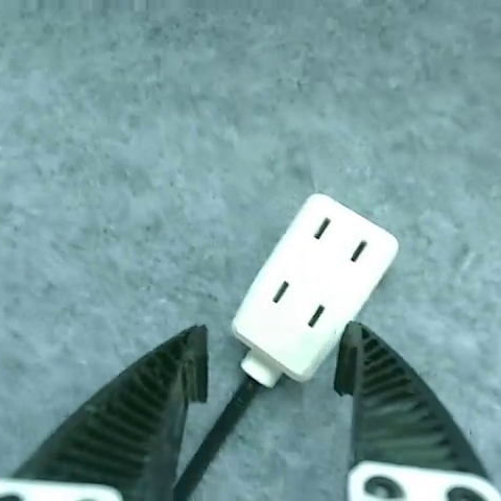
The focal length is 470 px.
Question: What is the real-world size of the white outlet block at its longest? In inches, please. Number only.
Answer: 2.2

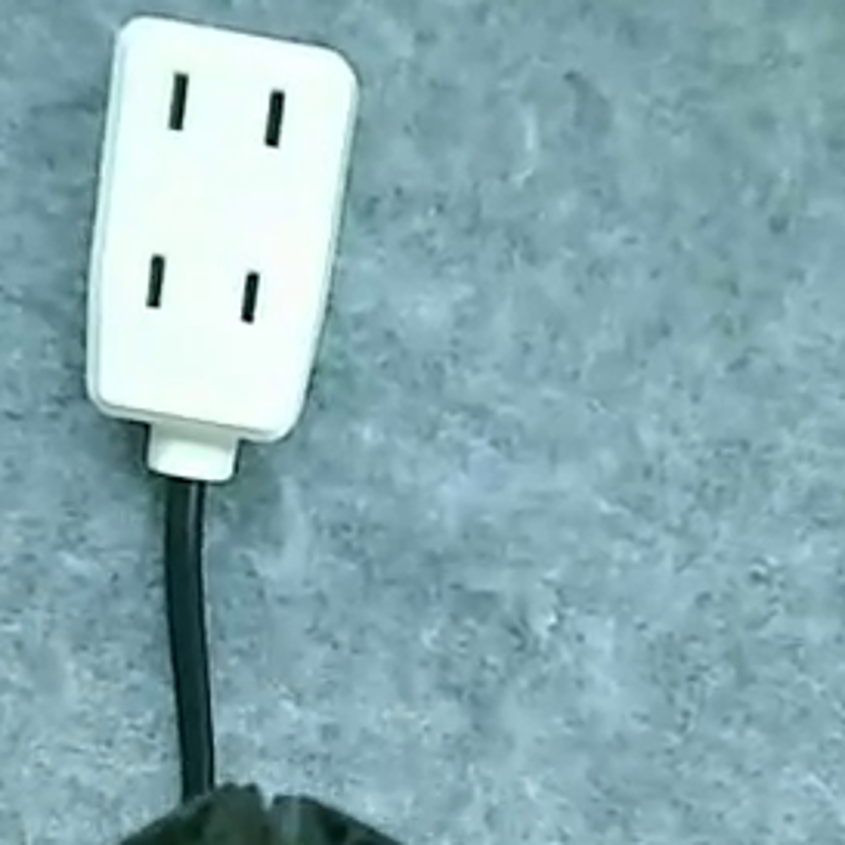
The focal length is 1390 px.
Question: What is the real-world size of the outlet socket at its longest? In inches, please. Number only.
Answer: 2.3

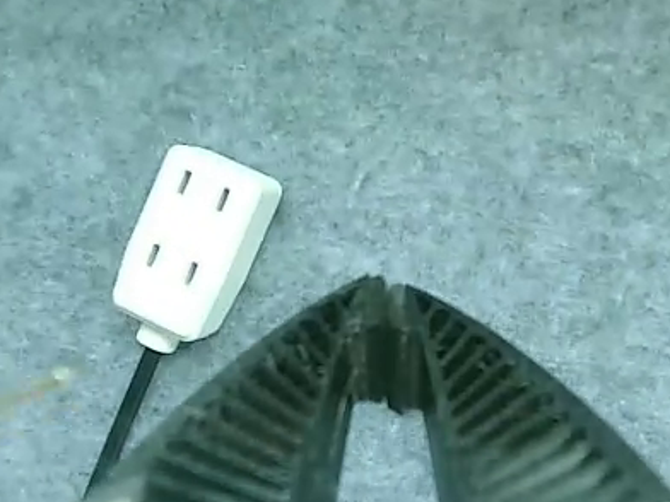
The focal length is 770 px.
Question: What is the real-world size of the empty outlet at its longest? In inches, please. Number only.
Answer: 2.3

